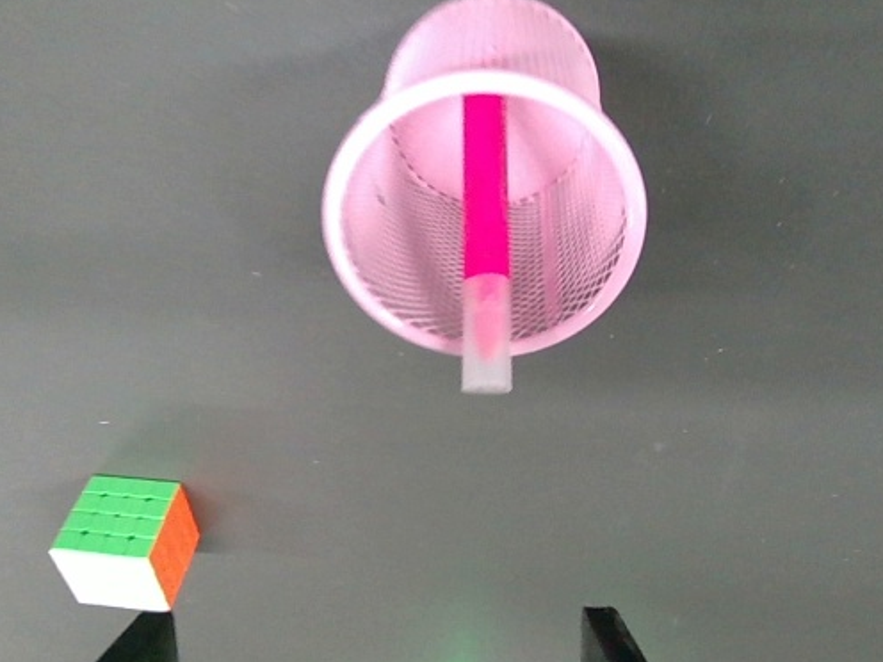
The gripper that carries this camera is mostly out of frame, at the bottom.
> State the distance between the gripper fingertips and the pink marker. In inches, please.
6.2 in.
